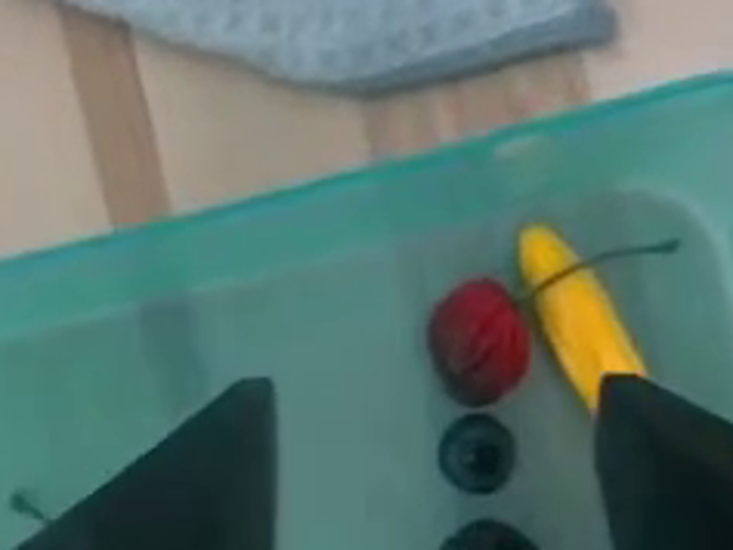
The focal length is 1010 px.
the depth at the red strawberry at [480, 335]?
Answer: Approximately 19.3 centimetres
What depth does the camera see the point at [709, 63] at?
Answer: Approximately 19.9 centimetres
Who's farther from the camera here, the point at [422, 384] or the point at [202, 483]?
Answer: The point at [422, 384]
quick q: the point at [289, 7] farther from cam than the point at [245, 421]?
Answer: Yes
